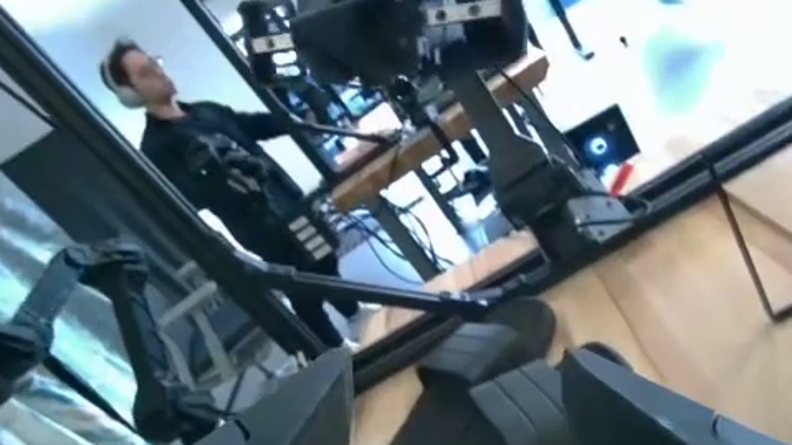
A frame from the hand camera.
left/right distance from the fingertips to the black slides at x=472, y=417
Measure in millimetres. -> 38mm right, approximately.
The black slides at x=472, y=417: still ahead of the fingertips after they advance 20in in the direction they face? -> No
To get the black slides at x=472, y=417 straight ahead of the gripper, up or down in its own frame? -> Move the gripper down.
